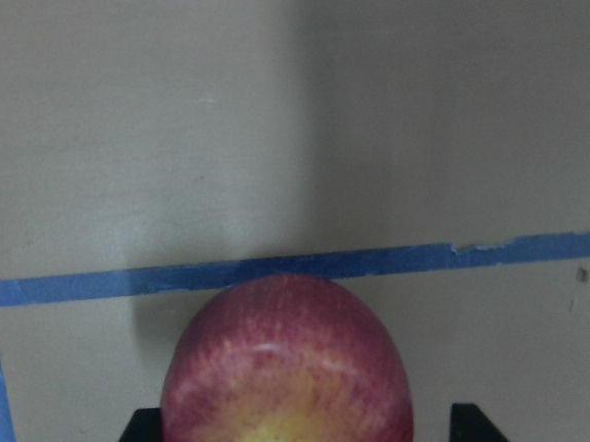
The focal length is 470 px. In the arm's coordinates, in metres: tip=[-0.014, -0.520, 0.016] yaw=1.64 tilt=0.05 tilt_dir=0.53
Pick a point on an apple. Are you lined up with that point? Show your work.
Apple: pixel (287, 397)
Spot straight below the gripper: (298, 393)
Offset right in the image ~ -0.007 m
Offset up in the image ~ 0.028 m
Image right, in the arm's axes = (cos(yaw), sin(yaw)) = (cos(1.64), sin(1.64)) = (-0.069, 0.998)
Image up, in the arm's axes = (-sin(yaw), cos(yaw)) = (-0.998, -0.069)
Move = offset right * image right + offset up * image up = -0.007 * (-0.069, 0.998) + 0.028 * (-0.998, -0.069) = (-0.027, -0.009) m
New position = tip + move = (-0.014, -0.520) + (-0.027, -0.009) = (-0.041, -0.529) m
Distance to move = sqrt((-0.027)**2 + (-0.009)**2) = 0.028 m
Lined up (within 0.02 m)? 0.028 >= 0.02, so no
